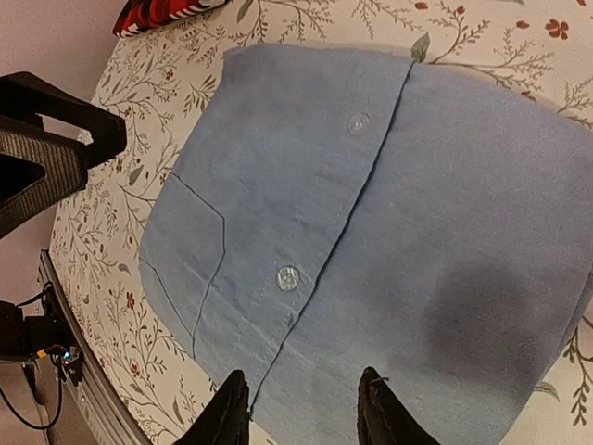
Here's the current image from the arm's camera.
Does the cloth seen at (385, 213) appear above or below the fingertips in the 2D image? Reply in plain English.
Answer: The cloth seen at (385, 213) appears above the fingertips in the 2D image.
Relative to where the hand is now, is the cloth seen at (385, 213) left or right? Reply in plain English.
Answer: Right.
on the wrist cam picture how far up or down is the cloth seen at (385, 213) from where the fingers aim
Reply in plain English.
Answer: That's 29 millimeters up, gripper frame.
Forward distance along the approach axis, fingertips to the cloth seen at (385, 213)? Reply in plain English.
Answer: About 69 millimeters, forward only.
